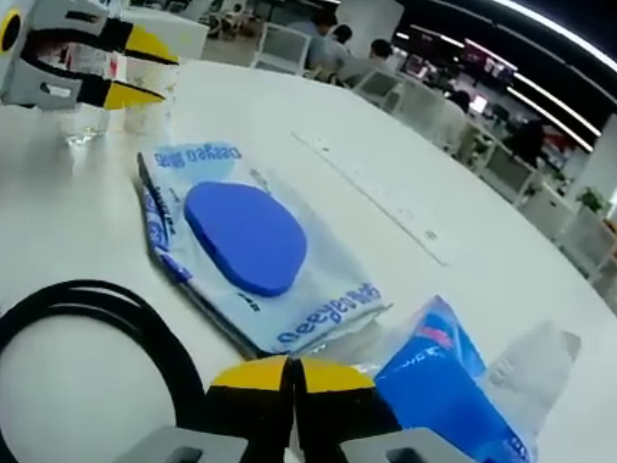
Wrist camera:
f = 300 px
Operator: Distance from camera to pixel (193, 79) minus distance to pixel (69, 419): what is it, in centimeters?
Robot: 44.5 centimetres.
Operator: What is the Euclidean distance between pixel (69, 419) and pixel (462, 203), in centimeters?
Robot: 65.8 centimetres.
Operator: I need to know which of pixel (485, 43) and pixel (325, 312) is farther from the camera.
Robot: Pixel (485, 43).
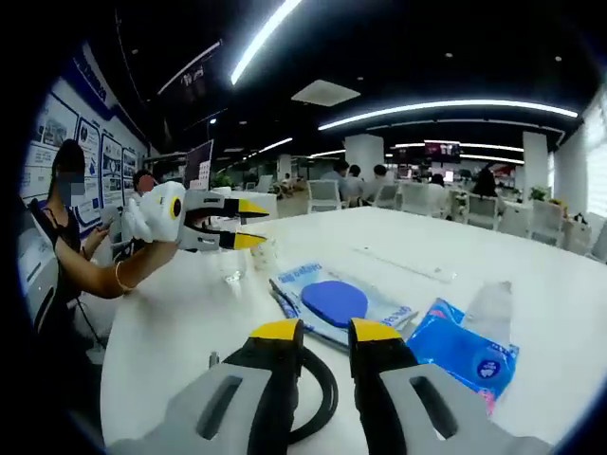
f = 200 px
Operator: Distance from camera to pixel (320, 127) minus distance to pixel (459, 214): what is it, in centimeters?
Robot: 230.7 centimetres.
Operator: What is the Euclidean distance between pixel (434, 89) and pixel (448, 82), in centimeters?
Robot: 35.7 centimetres.
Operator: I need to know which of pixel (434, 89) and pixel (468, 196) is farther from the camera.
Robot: Pixel (434, 89).
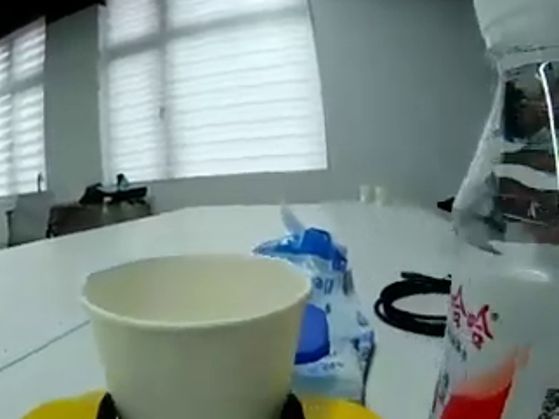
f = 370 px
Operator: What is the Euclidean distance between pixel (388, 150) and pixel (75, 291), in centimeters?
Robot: 215.3 centimetres.
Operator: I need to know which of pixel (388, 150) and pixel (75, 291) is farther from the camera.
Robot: Pixel (388, 150).
